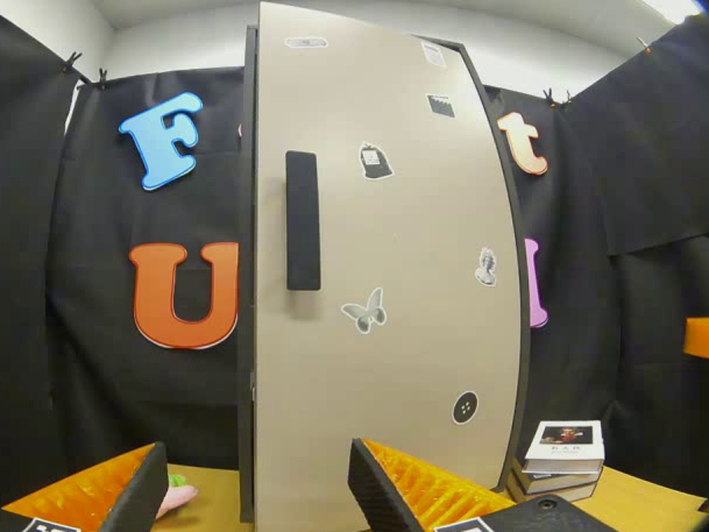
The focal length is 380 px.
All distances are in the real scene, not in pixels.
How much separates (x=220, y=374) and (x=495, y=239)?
651 millimetres

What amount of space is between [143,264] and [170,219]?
5.83 inches

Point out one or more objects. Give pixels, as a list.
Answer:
- cabinet door (382, 281)
- pink toy (172, 498)

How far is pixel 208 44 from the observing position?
1344 mm

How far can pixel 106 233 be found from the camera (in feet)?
2.587

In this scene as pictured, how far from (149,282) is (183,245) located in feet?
0.437

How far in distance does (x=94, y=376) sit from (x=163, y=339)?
0.232m

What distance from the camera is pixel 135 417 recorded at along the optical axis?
2.354 ft

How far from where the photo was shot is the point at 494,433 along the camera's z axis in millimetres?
446

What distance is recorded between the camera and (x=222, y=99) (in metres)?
0.958

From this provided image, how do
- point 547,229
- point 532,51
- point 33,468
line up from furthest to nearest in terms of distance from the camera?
point 532,51, point 547,229, point 33,468

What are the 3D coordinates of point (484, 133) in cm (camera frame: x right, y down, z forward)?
(21.5, -23.2, 53.1)

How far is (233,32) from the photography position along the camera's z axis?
1.375 m

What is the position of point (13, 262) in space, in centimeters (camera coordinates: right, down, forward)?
(-77.5, -2.1, 59.3)

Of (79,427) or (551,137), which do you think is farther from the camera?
(551,137)

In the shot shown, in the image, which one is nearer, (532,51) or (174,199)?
(174,199)

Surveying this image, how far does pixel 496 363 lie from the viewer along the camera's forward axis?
45.8cm

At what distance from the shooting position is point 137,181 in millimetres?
848
